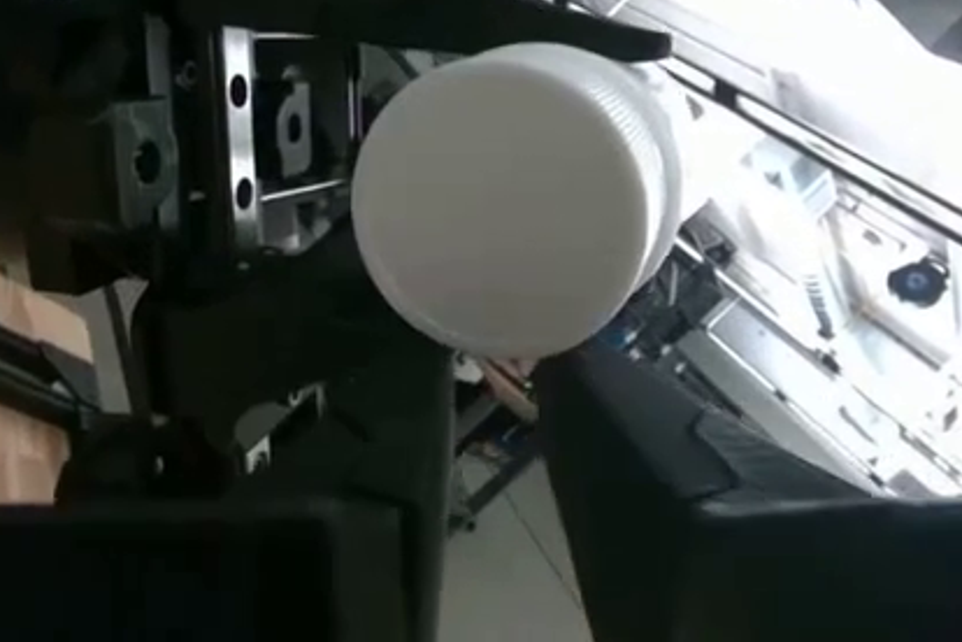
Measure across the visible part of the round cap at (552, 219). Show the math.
True size: about 3.3 cm
Edge pixels: (391, 104), (641, 283)
Size in the image = sqrt((641 - 391)^2 + (283 - 104)^2) = 307 px
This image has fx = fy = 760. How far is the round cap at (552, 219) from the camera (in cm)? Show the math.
Distance from the camera = focal length * true size / size in the image = 760 * 3.3 / 307 = 8.2 cm
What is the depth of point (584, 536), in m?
0.087
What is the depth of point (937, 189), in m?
2.925
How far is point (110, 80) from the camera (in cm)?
12.7
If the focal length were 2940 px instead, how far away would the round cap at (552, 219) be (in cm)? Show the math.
Distance from the camera = focal length * true size / size in the image = 2940 * 3.3 / 307 = 31.6 cm
